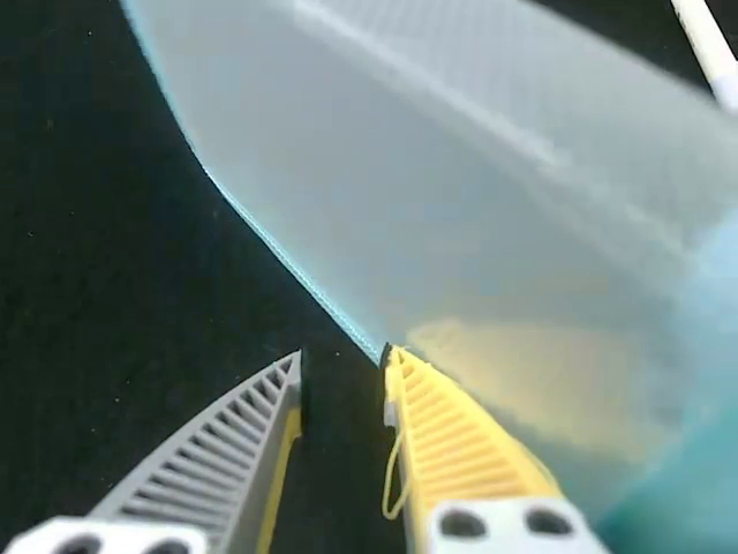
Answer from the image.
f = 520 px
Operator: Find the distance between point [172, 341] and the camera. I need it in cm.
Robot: ~22.8cm
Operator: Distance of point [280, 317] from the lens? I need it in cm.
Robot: ~22.2cm
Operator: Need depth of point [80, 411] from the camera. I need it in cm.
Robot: ~21.8cm
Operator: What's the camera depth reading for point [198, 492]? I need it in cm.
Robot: ~8.6cm
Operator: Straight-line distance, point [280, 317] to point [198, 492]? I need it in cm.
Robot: ~13.8cm
